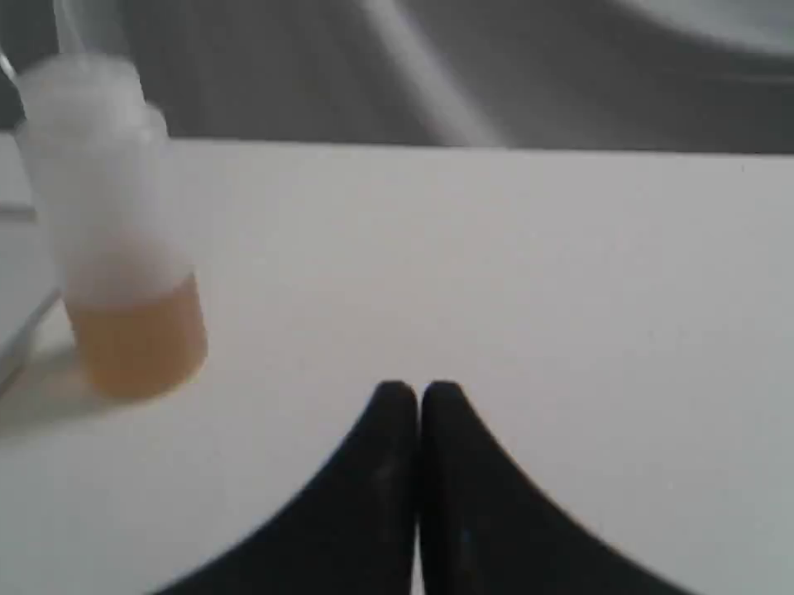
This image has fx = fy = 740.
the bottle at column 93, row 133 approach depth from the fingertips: 23 centimeters
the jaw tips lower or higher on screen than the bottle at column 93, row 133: lower
